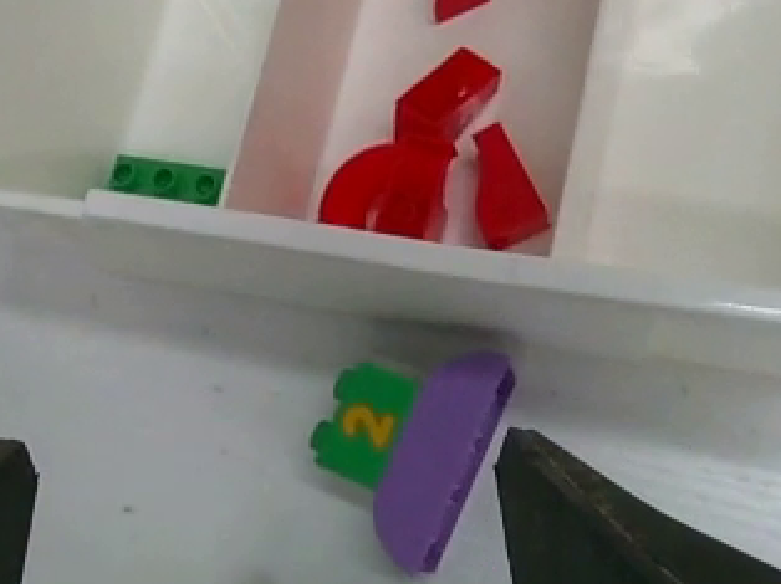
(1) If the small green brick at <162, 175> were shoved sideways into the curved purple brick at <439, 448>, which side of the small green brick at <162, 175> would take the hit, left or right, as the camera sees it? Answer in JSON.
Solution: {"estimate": "right"}
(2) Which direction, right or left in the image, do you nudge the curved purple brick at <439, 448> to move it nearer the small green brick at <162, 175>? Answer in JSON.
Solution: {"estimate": "left"}
